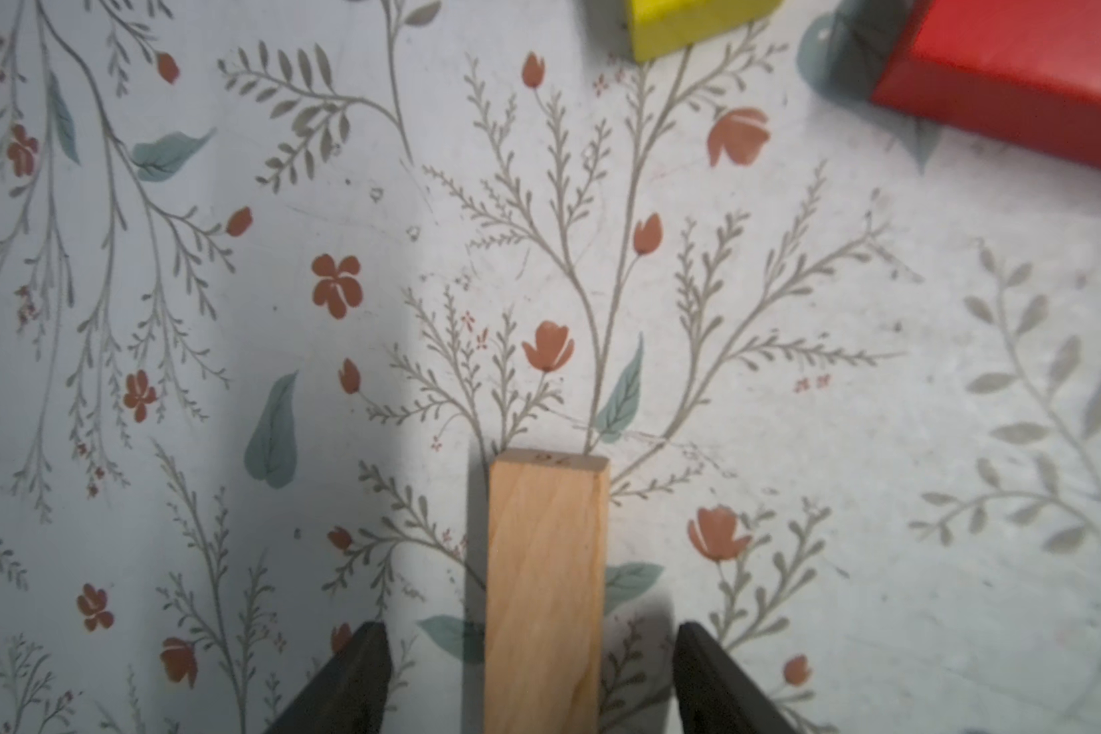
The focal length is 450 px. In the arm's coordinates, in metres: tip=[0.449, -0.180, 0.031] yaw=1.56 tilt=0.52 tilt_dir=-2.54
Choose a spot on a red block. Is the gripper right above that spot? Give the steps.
Red block: pixel (1035, 66)
Going straight down, the gripper lands at: (528, 641)
Gap right in the picture ≈ 0.081 m
Gap up in the picture ≈ 0.097 m
Picture right, in the arm's axes = (cos(yaw), sin(yaw)) = (cos(1.56), sin(1.56)) = (0.011, 1.000)
Picture up, in the arm's axes = (-sin(yaw), cos(yaw)) = (-1.000, 0.011)
Move = gap right · picture right + gap up · picture up = 0.081 · (0.011, 1.000) + 0.097 · (-1.000, 0.011) = (-0.096, 0.082) m
New position = tip + move = (0.449, -0.180) + (-0.096, 0.082) = (0.353, -0.098) m
Length of the move = √((-0.096)² + 0.082²) = 0.126 m
Lined up (within 0.02 m)? 0.126 ≥ 0.02, so no
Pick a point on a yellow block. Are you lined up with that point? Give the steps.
Yellow block: pixel (673, 16)
Going straight down, the gripper lands at: (528, 641)
Gap right in the picture ≈ 0.028 m
Gap up in the picture ≈ 0.115 m
Picture right, in the arm's axes = (cos(yaw), sin(yaw)) = (cos(1.56), sin(1.56)) = (0.011, 1.000)
Picture up, in the arm's axes = (-sin(yaw), cos(yaw)) = (-1.000, 0.011)
Move = gap right · picture right + gap up · picture up = 0.028 · (0.011, 1.000) + 0.115 · (-1.000, 0.011) = (-0.115, 0.029) m
New position = tip + move = (0.449, -0.180) + (-0.115, 0.029) = (0.334, -0.151) m
Length of the move = √((-0.115)² + 0.029²) = 0.119 m
Lined up (within 0.02 m)? 0.119 ≥ 0.02, so no
